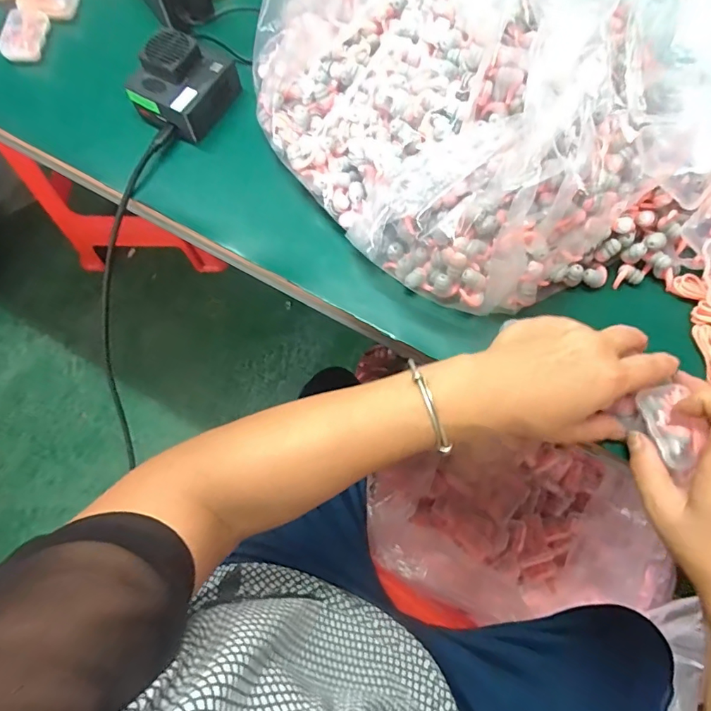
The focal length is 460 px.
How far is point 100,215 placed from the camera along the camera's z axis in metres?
1.021

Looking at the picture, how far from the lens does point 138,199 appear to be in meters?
0.396

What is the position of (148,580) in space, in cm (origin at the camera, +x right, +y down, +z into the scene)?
(-9.4, 10.3, 21.1)

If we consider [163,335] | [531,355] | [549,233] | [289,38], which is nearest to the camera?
[531,355]

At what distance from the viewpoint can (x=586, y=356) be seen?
0.942 feet

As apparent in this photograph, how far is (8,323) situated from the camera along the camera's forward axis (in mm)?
1112

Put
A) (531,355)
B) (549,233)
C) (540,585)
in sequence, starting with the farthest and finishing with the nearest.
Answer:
(540,585), (549,233), (531,355)

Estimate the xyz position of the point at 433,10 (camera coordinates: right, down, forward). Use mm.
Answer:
(62, -273, 368)

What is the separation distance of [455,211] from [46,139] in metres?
0.351

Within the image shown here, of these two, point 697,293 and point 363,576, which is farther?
point 363,576

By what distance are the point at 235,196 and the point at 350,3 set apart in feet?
0.658

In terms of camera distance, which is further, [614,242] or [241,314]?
[241,314]

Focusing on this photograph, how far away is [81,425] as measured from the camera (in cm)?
107.1

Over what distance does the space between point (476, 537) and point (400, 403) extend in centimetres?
55.0

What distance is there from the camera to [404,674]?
0.349 meters

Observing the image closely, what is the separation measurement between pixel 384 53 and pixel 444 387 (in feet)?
0.908

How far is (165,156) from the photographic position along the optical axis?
1.347ft

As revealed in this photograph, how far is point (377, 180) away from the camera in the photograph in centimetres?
34.3

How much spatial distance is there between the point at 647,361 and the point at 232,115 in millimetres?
393

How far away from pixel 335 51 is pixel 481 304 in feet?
0.797

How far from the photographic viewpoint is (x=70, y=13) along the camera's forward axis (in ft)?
1.477

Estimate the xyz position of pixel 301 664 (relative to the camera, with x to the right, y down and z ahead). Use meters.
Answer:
(-0.034, 0.194, 0.290)

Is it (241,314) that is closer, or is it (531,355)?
(531,355)
